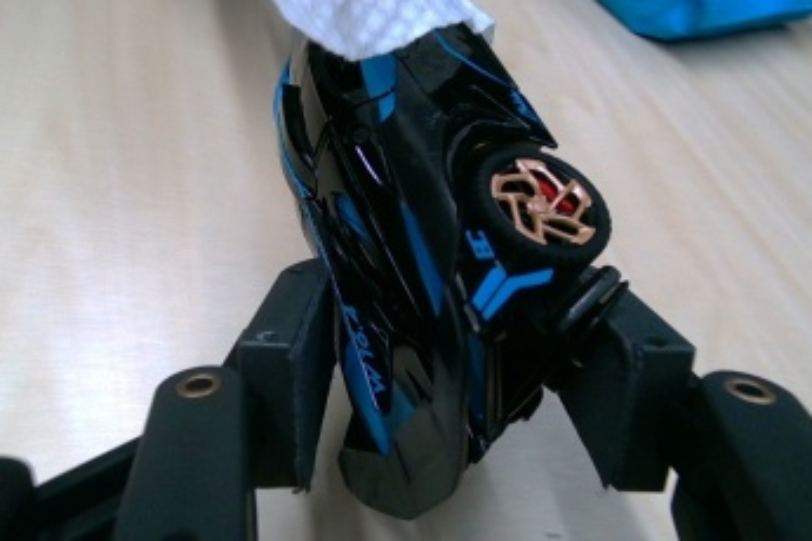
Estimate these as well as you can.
Question: How far should the jaws open to grab the car? [mm] Digits only.
Answer: 45

Question: what is distance of the white wipe to the camera
[mm] Digits only.
Answer: 83

